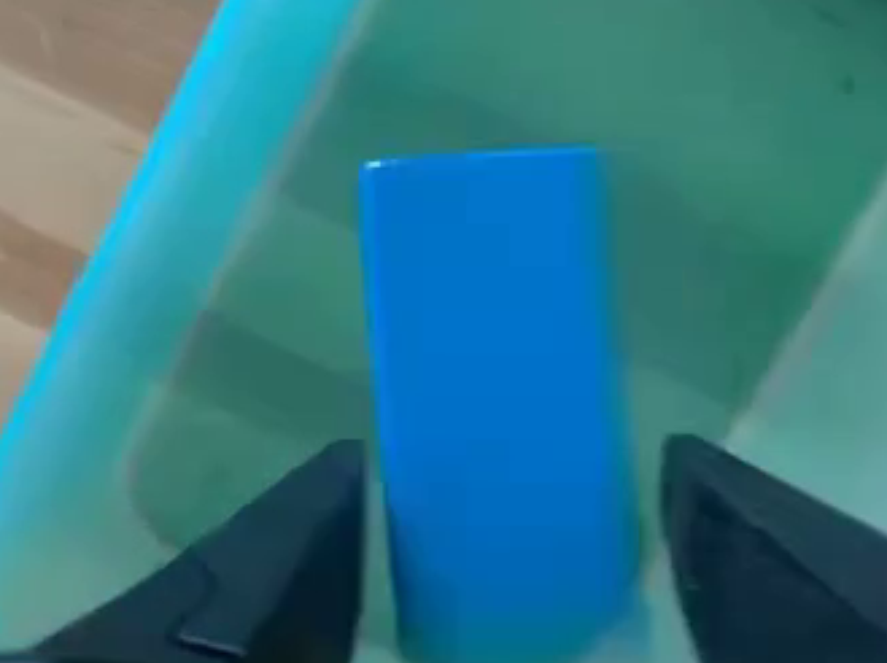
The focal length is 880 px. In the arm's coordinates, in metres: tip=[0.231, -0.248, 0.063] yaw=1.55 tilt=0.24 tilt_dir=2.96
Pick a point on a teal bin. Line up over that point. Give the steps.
Teal bin: pixel (235, 187)
Where the gripper would land: (521, 472)
Offset right in the picture ≈ -0.048 m
Offset up in the picture ≈ 0.037 m
Picture right, in the arm's axes = (cos(yaw), sin(yaw)) = (cos(1.55), sin(1.55)) = (0.021, 1.000)
Picture up, in the arm's axes = (-sin(yaw), cos(yaw)) = (-1.000, 0.021)
Move = offset right · picture right + offset up · picture up = -0.048 · (0.021, 1.000) + 0.037 · (-1.000, 0.021) = (-0.038, -0.047) m
Goal = tip + move = (0.231, -0.248) + (-0.038, -0.047) = (0.193, -0.295) m
Length of the move = √((-0.038)² + (-0.047)²) = 0.060 m
Lined up already (within 0.02 m)? 0.060 ≥ 0.02, so no
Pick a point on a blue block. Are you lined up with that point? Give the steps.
Blue block: pixel (489, 349)
Where the gripper would land: (521, 472)
Offset right in the picture ≈ -0.005 m
Offset up in the picture ≈ 0.017 m
Picture right, in the arm's axes = (cos(yaw), sin(yaw)) = (cos(1.55), sin(1.55)) = (0.021, 1.000)
Picture up, in the arm's axes = (-sin(yaw), cos(yaw)) = (-1.000, 0.021)
Move = offset right · picture right + offset up · picture up = -0.005 · (0.021, 1.000) + 0.017 · (-1.000, 0.021) = (-0.017, -0.005) m
Goal = tip + move = (0.231, -0.248) + (-0.017, -0.005) = (0.214, -0.253) m
Length of the move = √((-0.017)² + (-0.005)²) = 0.018 m
Lined up (within 0.02 m)? 0.018 < 0.02, so yes
